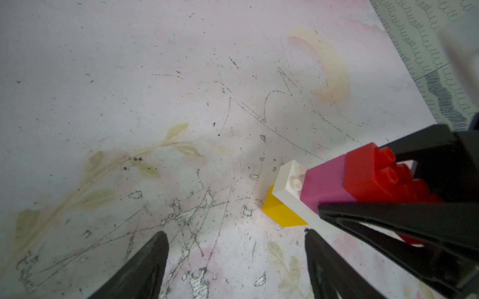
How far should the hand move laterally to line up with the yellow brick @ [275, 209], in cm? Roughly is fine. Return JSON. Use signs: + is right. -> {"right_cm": 4}
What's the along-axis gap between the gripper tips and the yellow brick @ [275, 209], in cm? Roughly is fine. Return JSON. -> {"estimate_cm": 7}
